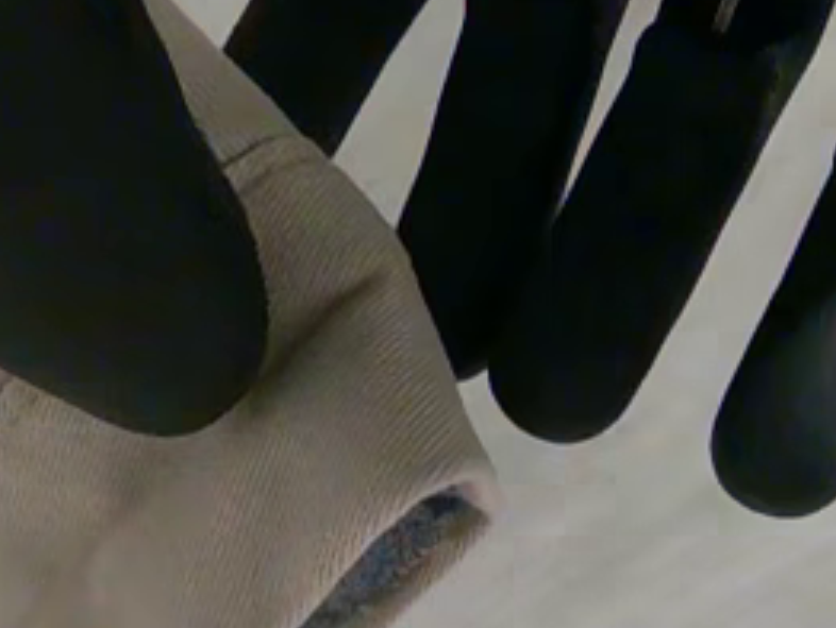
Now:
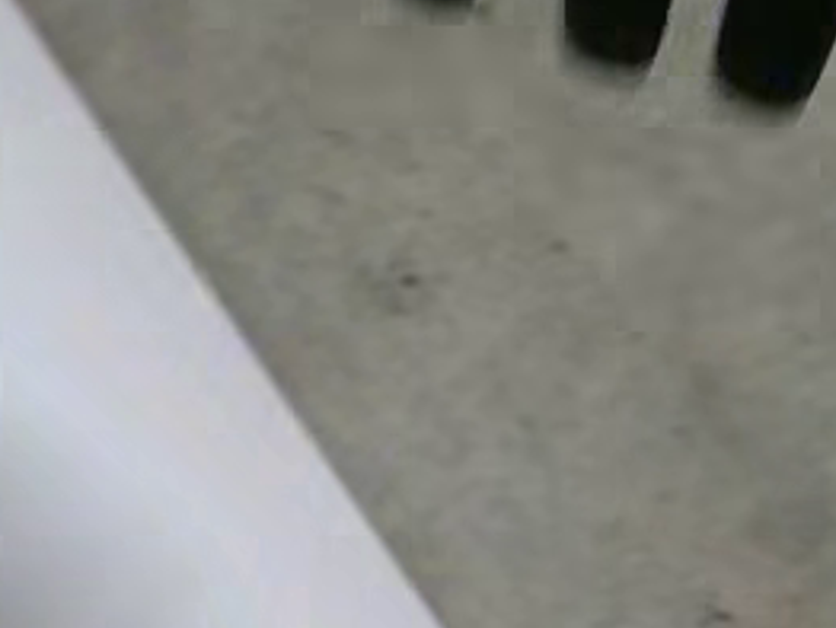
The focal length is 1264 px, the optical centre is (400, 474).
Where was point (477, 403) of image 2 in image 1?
out of view
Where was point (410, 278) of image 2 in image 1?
out of view
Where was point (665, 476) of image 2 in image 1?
out of view
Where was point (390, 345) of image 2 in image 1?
out of view
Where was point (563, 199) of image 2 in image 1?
out of view
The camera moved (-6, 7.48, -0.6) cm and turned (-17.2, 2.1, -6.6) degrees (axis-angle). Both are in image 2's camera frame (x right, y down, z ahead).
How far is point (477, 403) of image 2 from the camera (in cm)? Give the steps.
Match in image 1: out of view, so can't triangulate
Depth ≈ 56.3 cm
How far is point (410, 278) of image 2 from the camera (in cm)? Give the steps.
Match in image 1: out of view, so can't triangulate
Depth ≈ 55.9 cm
